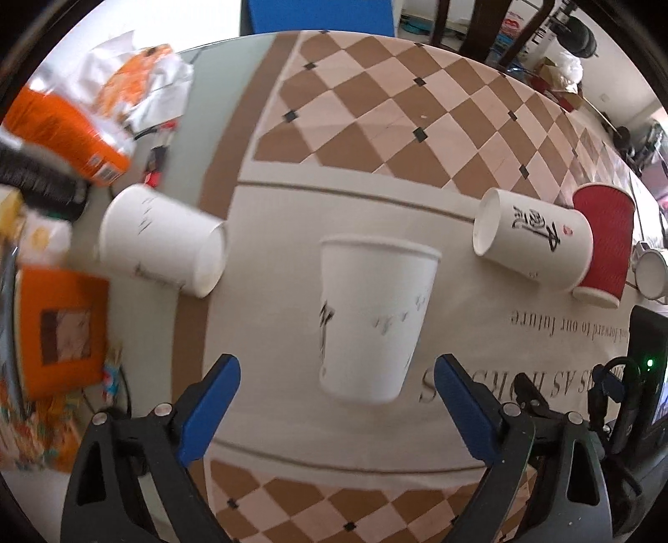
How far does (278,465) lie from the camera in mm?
178

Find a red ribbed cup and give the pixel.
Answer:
[603, 242]

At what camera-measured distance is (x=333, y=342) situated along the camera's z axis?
0.454 ft

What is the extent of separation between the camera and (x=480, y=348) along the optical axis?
0.608 ft

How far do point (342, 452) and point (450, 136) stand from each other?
11.87 inches

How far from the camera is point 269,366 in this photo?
0.19 meters

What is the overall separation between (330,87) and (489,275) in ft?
0.78

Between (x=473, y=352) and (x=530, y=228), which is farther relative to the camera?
(x=473, y=352)

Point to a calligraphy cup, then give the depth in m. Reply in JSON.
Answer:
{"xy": [532, 238], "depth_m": 0.136}

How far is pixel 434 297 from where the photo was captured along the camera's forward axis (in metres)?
0.19

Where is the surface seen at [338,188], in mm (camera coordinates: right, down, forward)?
(2, -76, 196)

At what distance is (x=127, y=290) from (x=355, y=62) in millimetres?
342

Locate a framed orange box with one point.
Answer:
[62, 329]

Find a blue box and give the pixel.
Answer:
(317, 15)

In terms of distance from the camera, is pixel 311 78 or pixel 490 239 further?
pixel 311 78

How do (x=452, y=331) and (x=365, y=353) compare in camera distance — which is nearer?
(x=365, y=353)

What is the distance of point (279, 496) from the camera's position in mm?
175

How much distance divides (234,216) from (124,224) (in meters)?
0.09

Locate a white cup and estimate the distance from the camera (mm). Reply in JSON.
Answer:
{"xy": [371, 317], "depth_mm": 127}

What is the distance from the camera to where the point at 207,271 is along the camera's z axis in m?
0.16

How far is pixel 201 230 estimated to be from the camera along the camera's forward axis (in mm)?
146

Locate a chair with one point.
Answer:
(471,25)

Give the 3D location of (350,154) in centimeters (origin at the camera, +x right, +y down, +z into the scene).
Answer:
(1.3, -10.9, 19.8)
